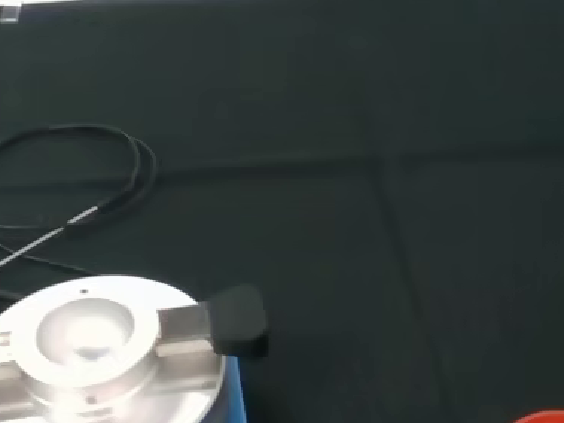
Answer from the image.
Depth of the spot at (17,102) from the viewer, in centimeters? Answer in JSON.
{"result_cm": 85.6}
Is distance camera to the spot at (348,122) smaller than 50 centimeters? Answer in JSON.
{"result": false}
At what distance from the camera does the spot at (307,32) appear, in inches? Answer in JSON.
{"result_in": 37.4}
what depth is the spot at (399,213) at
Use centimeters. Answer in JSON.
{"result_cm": 72.5}
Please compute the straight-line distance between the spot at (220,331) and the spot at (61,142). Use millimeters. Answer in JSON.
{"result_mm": 393}
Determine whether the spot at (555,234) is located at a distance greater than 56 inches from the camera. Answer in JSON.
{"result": false}
